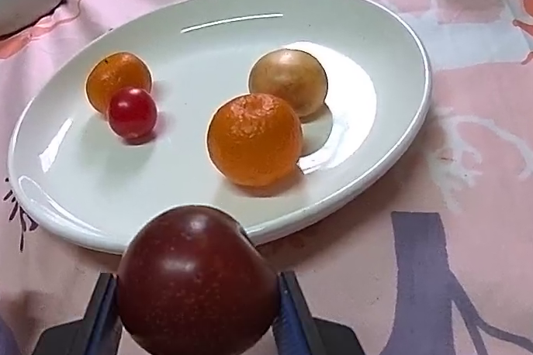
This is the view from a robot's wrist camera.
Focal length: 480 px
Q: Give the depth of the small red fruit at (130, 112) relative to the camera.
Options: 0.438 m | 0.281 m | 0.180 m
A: 0.281 m
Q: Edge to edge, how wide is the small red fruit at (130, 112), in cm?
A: 3.1 cm
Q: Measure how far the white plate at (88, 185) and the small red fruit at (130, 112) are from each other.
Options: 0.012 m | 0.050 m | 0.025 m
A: 0.050 m
